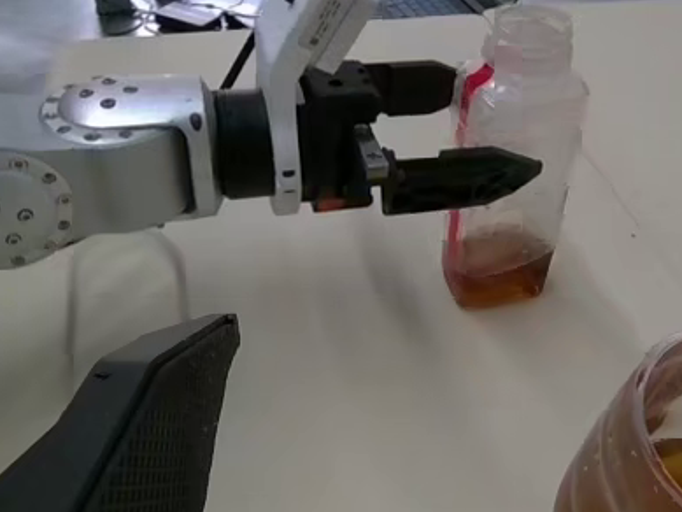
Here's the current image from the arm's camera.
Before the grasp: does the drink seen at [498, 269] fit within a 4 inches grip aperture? yes
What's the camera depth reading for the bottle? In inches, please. 11.8 inches
